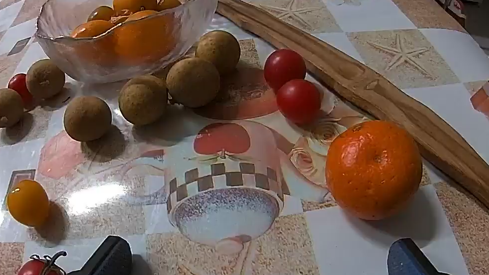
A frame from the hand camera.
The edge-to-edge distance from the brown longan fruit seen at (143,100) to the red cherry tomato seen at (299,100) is 52 millimetres.
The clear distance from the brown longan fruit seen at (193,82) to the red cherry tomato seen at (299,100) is 29 millimetres.
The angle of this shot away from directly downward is 38°.
